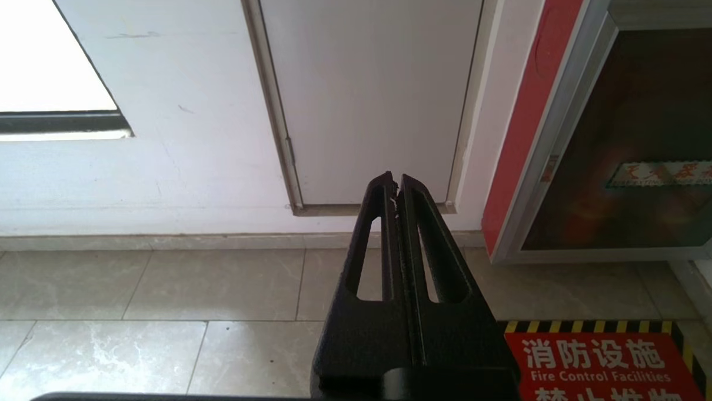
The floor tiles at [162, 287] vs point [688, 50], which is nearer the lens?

Point [688, 50]

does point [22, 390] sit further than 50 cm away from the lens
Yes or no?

Yes

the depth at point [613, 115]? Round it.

79 cm

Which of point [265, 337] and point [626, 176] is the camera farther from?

Point [265, 337]

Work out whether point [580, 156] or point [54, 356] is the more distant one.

Point [54, 356]

